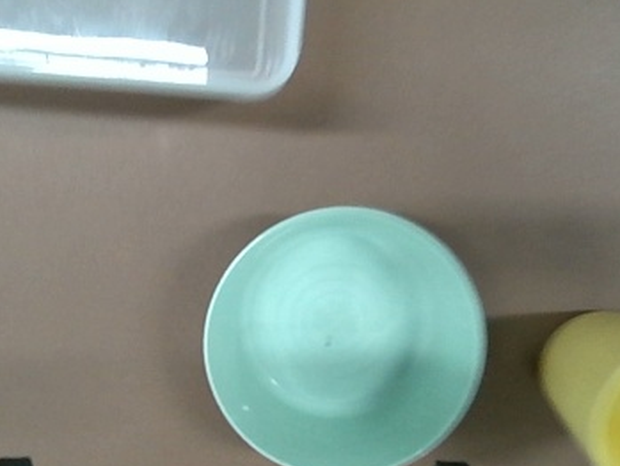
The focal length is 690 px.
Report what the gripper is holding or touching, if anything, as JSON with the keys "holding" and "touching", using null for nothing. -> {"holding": null, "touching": null}
depth of the bowl at (341, 345)
Use meters. Reply in plain English. -> Measured from the camera, the bowl at (341, 345) is 0.336 metres away.
Please tell me the depth of pixel (377, 297) as seen from the camera. Use meters. Reply in plain English. -> Along the camera's viewing axis, pixel (377, 297) is 0.334 metres out.
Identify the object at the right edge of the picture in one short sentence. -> It is a yellow, rounded object that looks like a cup.
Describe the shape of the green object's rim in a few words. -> Round, like a circle
What's the camera's distance to pixel (423, 169)? Use meters. Reply in plain English. -> The distance from the camera to pixel (423, 169) comes out to 0.328 metres.
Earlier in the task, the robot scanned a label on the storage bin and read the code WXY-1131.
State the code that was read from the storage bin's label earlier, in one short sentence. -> The code read from the label was WXY-1131.
